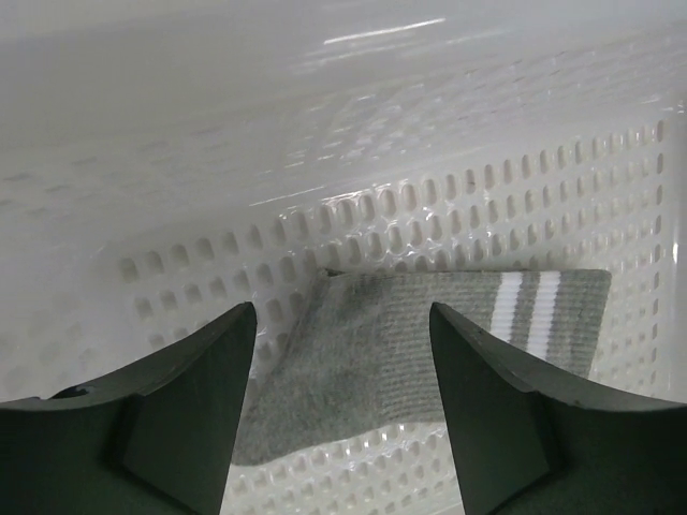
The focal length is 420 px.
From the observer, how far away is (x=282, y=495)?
0.199 meters

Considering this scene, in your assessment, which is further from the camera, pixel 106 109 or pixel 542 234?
pixel 542 234

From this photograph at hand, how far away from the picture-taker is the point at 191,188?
150mm

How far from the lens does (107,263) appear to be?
0.494ft

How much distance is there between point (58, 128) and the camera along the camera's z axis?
140 millimetres

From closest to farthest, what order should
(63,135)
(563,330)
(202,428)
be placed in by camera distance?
(202,428), (63,135), (563,330)

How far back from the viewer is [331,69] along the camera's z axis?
6.16 inches

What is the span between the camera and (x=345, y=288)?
171 millimetres

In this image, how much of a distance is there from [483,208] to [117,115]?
14.9cm

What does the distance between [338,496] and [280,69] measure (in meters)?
0.195

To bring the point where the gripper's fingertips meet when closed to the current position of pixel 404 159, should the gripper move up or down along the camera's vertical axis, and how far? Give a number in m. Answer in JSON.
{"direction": "up", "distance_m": 0.059}

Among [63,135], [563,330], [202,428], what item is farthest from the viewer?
[563,330]

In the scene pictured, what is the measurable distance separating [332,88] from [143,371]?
0.120m

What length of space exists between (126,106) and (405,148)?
0.102m

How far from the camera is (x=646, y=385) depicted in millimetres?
246

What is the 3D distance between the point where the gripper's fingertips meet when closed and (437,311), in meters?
0.033

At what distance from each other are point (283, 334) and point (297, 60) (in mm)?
107

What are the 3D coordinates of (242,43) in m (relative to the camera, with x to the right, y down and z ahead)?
(-0.036, -0.078, 0.147)

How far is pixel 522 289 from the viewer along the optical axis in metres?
0.191

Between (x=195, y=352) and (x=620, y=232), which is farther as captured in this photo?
(x=620, y=232)

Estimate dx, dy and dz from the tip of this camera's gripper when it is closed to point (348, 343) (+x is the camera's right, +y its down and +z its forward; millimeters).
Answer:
(3, 17, 31)

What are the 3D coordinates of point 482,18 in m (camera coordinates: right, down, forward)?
(0.054, -0.097, 0.164)

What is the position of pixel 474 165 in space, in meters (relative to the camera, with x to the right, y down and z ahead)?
(0.056, -0.042, 0.181)

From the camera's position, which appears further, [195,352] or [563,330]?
[563,330]

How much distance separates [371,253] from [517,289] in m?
0.070

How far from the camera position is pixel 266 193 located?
15.9 cm

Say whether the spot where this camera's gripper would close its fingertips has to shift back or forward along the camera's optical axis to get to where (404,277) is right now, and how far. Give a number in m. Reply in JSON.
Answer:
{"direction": "forward", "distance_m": 0.032}
